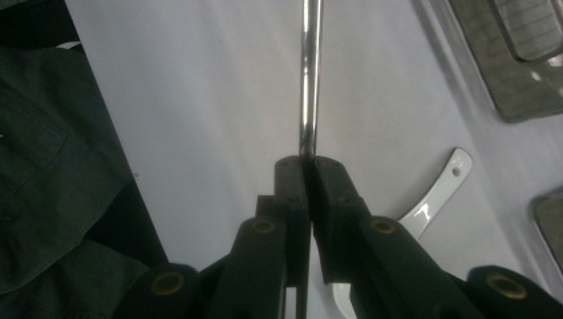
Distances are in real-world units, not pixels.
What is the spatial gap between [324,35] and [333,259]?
0.171 meters

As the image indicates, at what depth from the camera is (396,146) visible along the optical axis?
19.9cm

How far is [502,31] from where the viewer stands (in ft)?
0.566

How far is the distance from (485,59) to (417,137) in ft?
0.221

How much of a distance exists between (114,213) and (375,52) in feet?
0.777

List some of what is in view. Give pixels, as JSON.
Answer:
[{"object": "stick", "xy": [308, 80]}]

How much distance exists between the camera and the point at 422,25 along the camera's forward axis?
7.99 inches

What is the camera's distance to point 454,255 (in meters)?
0.196

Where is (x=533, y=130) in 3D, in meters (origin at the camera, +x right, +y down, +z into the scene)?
(0.177, -0.020, 0.202)

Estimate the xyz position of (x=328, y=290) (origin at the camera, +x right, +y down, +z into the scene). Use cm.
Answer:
(3.2, 8.8, 19.3)

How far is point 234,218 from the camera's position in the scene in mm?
193

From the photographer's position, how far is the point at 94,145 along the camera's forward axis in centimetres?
23.7

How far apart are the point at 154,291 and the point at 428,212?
0.618ft

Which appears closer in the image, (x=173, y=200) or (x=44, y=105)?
(x=173, y=200)

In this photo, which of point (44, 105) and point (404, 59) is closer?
point (404, 59)

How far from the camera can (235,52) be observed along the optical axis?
0.651 ft

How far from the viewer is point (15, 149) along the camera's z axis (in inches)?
8.89
